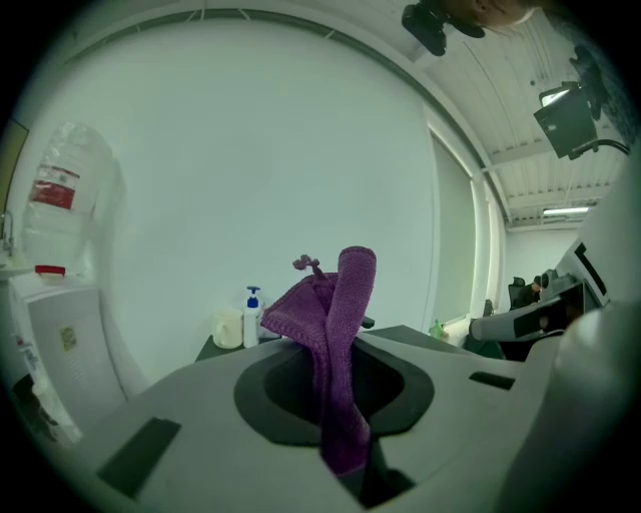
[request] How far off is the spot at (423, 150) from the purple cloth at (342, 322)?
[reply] 49.2 inches
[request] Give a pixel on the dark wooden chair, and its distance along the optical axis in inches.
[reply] not in frame
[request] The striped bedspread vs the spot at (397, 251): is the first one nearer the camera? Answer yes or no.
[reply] not in frame
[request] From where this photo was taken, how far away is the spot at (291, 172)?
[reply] 18.9 inches
